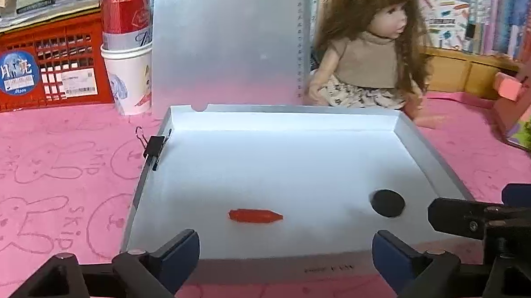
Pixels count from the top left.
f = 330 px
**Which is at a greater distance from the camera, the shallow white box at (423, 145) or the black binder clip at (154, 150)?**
the shallow white box

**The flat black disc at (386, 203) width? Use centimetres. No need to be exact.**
4 cm

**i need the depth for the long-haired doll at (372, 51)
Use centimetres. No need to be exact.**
45 cm

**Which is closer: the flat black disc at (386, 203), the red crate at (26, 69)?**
the flat black disc

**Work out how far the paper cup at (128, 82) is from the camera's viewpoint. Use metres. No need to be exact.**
0.40 m

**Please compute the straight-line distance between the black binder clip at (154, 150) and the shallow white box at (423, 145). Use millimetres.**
295 mm

